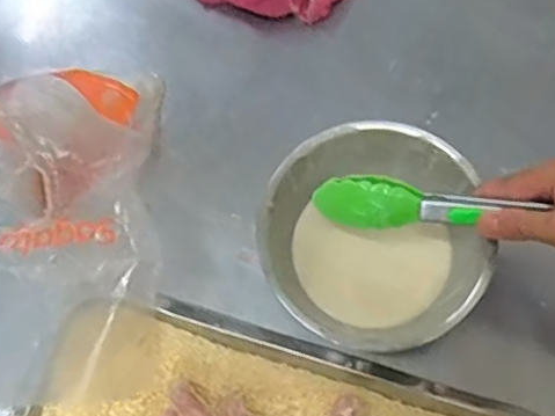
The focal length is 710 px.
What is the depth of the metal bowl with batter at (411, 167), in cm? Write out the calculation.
Endpoints: (256, 242), (495, 244)
Physical span ≈ 18.7 cm
Span in pixels = √((495 - 256)² + (244 - 242)²) = 239 px
Distance = focal length × physical span / span in pixels = 710 × 18.7 / 239 = 55.6 cm
